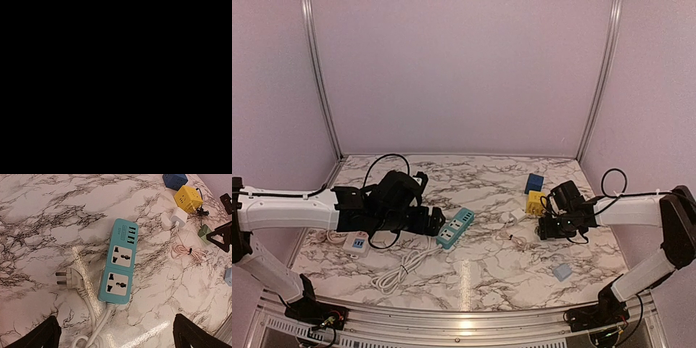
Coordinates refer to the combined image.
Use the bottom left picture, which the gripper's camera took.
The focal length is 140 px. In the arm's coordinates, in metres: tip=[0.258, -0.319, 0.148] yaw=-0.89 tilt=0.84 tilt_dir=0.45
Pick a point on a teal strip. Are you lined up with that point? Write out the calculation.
Teal strip: pixel (118, 263)
Going straight down, the gripper lands at: (96, 313)
Gap right in the picture: about 0.032 m
Gap up in the picture: about 0.085 m
Picture right, in the arm's axes = (cos(yaw), sin(yaw)) = (cos(-0.89), sin(-0.89)) = (0.629, -0.777)
Picture up, in the arm's axes = (-sin(yaw), cos(yaw)) = (0.777, 0.629)
Move = gap right * picture right + gap up * picture up = 0.032 * (0.629, -0.777) + 0.085 * (0.777, 0.629) = (0.086, 0.029) m
Goal = tip + move = (0.258, -0.319) + (0.086, 0.029) = (0.344, -0.290) m
Distance to move = sqrt(0.086^2 + 0.029^2) = 0.091 m
Lined up (within 0.02 m)? 0.091 >= 0.02, so no
